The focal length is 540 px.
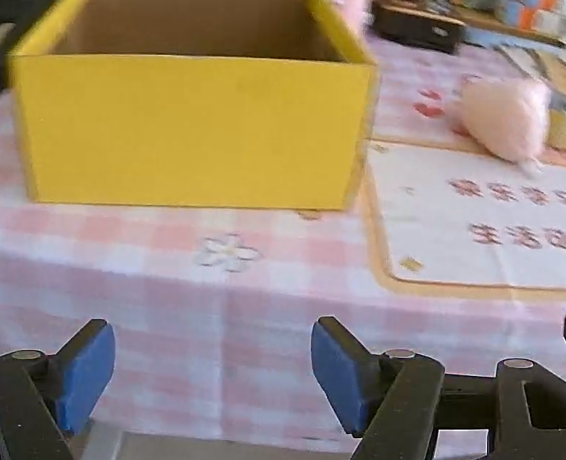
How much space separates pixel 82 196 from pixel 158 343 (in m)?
0.119

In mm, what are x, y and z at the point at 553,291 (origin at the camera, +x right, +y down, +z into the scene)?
(202, 47, 366)

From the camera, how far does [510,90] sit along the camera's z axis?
0.471 meters

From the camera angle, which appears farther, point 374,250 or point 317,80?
point 374,250

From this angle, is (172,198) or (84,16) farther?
(84,16)

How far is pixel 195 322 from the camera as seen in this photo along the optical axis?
0.352m

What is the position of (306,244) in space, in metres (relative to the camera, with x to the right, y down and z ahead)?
(0.016, 0.010, 0.375)

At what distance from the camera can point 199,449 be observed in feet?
3.235

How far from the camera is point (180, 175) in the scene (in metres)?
0.369

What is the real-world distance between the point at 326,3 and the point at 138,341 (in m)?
0.326

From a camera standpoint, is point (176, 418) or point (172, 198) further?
point (176, 418)

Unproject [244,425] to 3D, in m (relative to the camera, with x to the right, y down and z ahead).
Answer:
(-0.029, 0.163, 0.429)

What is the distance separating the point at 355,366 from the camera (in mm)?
112

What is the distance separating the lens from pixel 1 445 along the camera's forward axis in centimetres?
6.5

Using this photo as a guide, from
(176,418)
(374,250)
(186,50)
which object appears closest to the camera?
(374,250)

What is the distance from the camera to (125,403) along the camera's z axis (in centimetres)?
42.4

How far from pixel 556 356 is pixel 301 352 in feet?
0.627

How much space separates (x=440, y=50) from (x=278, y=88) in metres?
0.505

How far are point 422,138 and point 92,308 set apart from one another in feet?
1.136

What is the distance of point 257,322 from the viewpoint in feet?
1.142

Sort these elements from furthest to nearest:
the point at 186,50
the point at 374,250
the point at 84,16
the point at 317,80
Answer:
the point at 186,50
the point at 84,16
the point at 374,250
the point at 317,80

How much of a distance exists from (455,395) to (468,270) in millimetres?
297

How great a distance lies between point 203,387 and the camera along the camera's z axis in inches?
15.66
